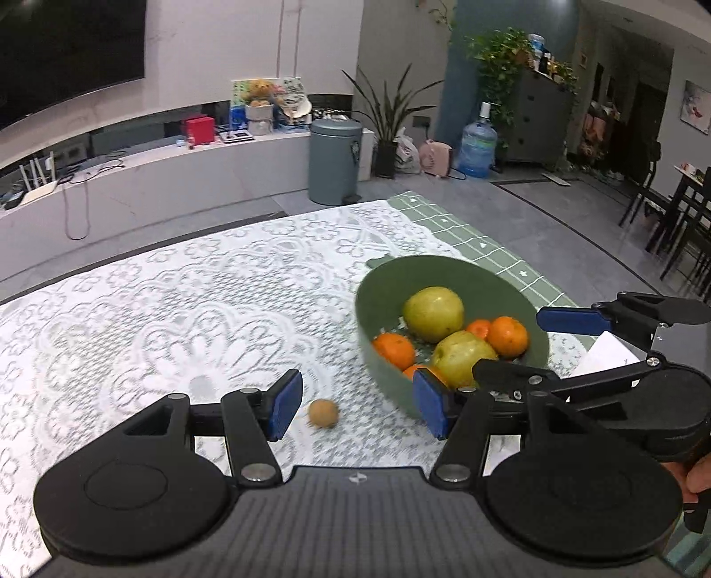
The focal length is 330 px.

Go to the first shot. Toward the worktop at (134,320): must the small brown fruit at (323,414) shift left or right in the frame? Left.
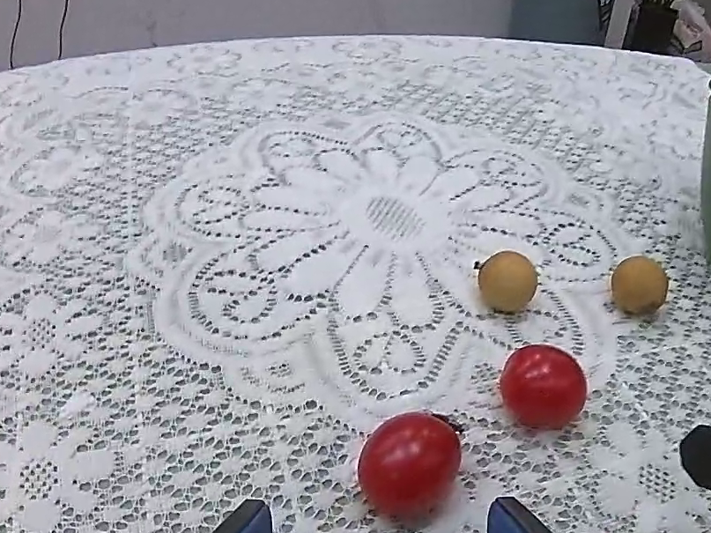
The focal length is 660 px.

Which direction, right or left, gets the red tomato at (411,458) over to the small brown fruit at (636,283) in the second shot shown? Right.
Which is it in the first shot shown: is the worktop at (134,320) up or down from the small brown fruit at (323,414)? Up.
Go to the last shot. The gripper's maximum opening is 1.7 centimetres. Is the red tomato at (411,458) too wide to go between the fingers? Yes.
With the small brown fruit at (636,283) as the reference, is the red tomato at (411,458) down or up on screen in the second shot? Down.
